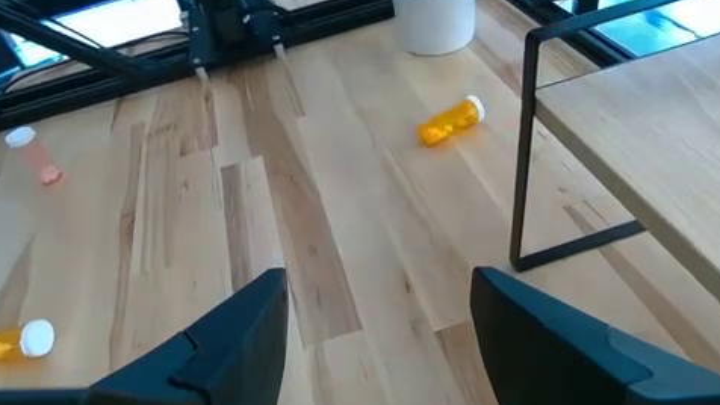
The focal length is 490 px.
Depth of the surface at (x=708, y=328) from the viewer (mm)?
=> around 309mm
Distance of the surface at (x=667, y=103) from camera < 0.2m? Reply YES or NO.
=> NO
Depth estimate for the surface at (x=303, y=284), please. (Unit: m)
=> around 0.378m
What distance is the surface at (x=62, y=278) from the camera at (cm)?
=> around 42.0cm
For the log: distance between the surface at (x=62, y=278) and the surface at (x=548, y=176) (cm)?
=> around 43.1cm
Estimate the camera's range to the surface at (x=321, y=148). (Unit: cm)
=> around 49.5cm
